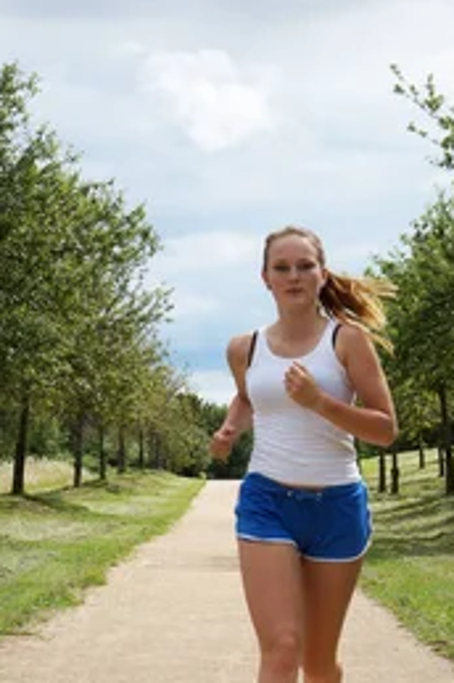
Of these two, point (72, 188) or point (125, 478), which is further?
point (125, 478)

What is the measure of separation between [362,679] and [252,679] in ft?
2.59

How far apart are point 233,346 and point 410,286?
33440mm

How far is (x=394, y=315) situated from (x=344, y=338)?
33.3 meters

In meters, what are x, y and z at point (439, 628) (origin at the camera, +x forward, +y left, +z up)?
(14.96, -1.93, -2.61)

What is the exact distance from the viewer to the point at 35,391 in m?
43.6

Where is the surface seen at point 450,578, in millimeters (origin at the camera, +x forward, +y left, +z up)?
(22273, -3013, -3206)

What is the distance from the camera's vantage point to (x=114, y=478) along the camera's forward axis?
246ft

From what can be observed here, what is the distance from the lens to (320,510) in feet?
22.0

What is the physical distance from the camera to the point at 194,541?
30.6 metres

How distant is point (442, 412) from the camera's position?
5298 cm

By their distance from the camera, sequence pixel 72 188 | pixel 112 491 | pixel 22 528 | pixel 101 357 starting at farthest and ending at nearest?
1. pixel 112 491
2. pixel 101 357
3. pixel 72 188
4. pixel 22 528

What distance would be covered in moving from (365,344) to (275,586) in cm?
104

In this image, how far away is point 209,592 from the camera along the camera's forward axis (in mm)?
19203

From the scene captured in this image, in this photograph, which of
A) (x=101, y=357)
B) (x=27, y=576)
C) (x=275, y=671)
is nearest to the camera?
(x=275, y=671)

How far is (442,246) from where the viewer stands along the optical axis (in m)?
36.6

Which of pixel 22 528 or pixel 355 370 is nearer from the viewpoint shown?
pixel 355 370

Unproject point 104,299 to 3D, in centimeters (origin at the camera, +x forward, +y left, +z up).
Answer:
(5154, 373, 127)

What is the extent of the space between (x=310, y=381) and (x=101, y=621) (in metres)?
9.87

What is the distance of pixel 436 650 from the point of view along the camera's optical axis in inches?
534

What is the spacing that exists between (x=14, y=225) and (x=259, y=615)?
30438 mm

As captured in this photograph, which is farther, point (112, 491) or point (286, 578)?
point (112, 491)

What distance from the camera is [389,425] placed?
258 inches
